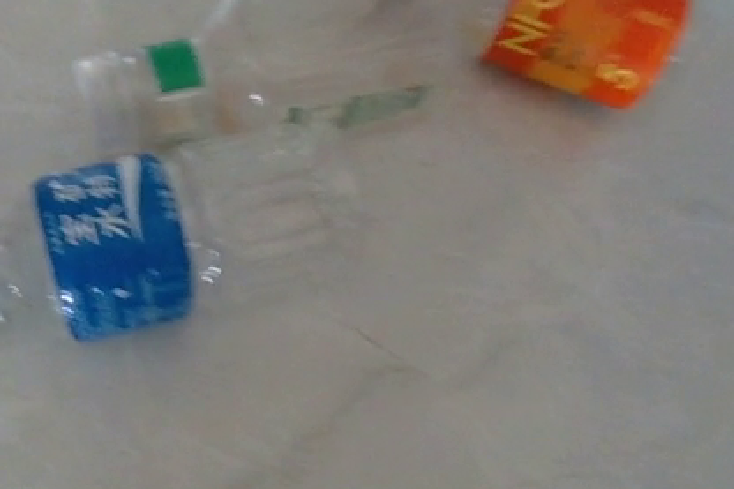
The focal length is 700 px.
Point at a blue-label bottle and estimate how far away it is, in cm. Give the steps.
Pixel: (113, 249)
Edge pixels: (118, 158), (159, 323)
Size in pixels = √((159 - 118)² + (323 - 158)²) = 170 px
Physical size ≈ 6.1 cm
Distance = focal length × physical size / size in pixels = 700 × 6.1 / 170 = 25.1 cm
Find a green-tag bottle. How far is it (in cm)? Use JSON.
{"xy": [276, 64], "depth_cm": 28.2}
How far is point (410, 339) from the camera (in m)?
0.303
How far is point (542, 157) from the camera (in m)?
0.346
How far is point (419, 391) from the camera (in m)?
0.296
